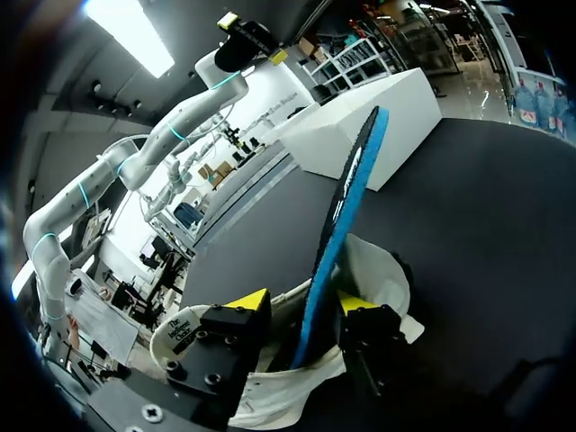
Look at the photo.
**Question:** is pixel [312, 152] closer than 20 centimetres to the camera
**Answer:** No.

**Question:** Pixel [329, 89] — depth?
**Answer:** 373.5 centimetres.

**Question:** Pixel [301, 75] closer than 180 centimetres to the lens?
**Answer:** No.

**Question:** depth of pixel [163, 104]
**Answer:** 293.5 centimetres.

